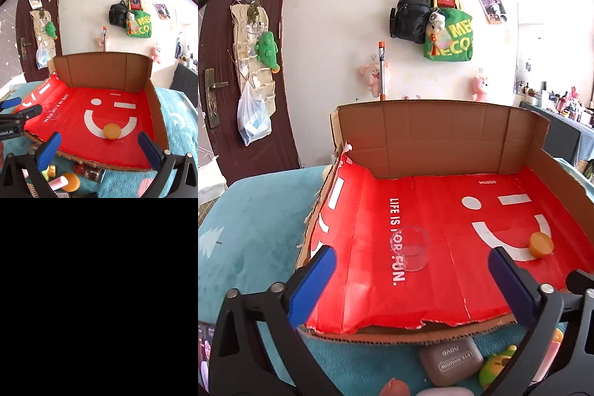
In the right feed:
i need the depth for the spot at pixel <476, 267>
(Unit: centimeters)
19.0 cm.
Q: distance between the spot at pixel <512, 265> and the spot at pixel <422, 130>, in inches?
9.7 in.
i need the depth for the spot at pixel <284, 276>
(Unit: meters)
0.190 m.
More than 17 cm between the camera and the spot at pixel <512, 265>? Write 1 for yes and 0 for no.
0
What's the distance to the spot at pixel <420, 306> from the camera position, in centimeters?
16.1 cm.
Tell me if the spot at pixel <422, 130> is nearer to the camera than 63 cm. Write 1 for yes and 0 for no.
1
